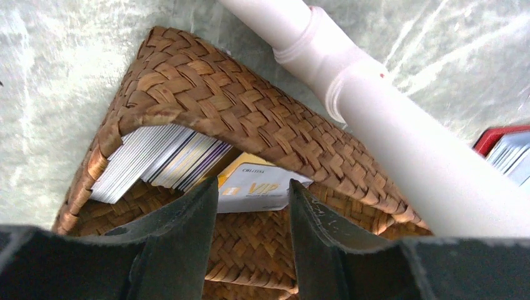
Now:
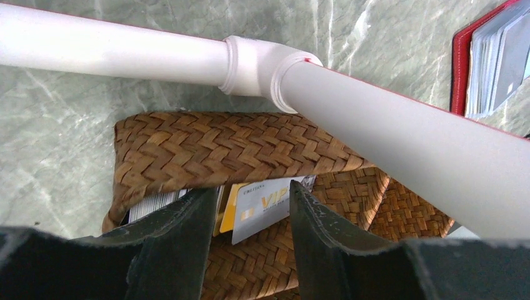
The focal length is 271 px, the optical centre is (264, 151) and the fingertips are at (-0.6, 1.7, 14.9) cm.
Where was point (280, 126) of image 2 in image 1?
[314, 125]
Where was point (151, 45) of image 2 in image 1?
out of view
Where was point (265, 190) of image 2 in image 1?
[261, 177]
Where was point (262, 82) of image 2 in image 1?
[322, 75]
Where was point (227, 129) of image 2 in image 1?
[267, 99]
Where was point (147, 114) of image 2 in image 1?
[193, 37]
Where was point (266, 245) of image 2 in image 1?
[229, 230]
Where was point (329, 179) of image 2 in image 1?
[321, 198]
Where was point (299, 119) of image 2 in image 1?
[329, 127]
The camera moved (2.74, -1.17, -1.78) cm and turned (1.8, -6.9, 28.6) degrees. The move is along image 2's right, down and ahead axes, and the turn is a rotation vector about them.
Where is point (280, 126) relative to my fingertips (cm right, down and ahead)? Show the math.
Match in image 1: (314, 125)
Lens distortion: small
Corrected for the turn = (314, 125) rotated by (-1.8, 6.9, -28.6) degrees = (330, 103)
Disparity in x = 330 - 280 = 50 px
Pixels from centre = 330 - 264 = 66 px
Depth = (focal length * move right - pixels from centre * move ahead) / disparity = (271 * 2.74 - 66 * (-1.78)) / 50 = (742.54 - (-117.48)) / 50 = 860.02 / 50 = 17.2 cm
Right of the camera = (x - centre x) * depth / focal length = (280 - 264) * 17.2 / 271 = 1.0 cm
Down from the camera = (y - centre y) * depth / focal length = (126 - 151) * 17.2 / 271 = -1.6 cm
Offset = (right, down, depth) - fingertips = (1.0, -1.6, 17.2) - (-0.6, 1.7, 14.9) = (1.6, -3.3, 2.3) cm
Is that point where the fingertips would close? no
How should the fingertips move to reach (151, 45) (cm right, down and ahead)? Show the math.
Match in image 1: out of view, so can't triangulate
Depth: about 13.1 cm
Right of the camera = (x - centre x) * depth / focal length = (151 - 264) * 13.1 / 271 = -5.5 cm
Down from the camera = (y - centre y) * depth / focal length = (45 - 151) * 13.1 / 271 = -5.1 cm
Offset = (right, down, depth) - fingertips = (-5.5, -5.1, 13.1) - (-0.6, 1.7, 14.9) = (-4.9, -6.8, -1.8) cm
Is that point where the fingertips would close? no
